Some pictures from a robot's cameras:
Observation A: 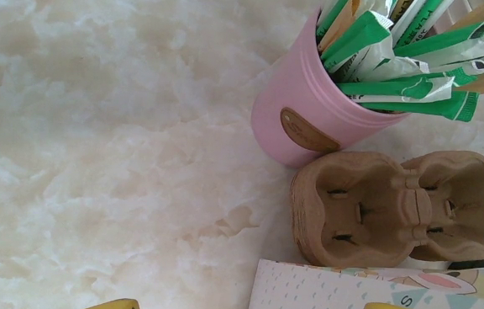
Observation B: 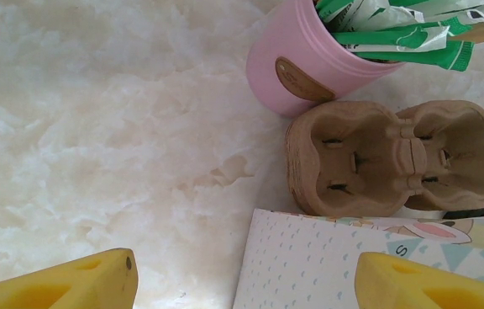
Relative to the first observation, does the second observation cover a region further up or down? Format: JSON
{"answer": "down"}
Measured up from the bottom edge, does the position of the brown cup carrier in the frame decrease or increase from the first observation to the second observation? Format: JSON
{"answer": "increase"}
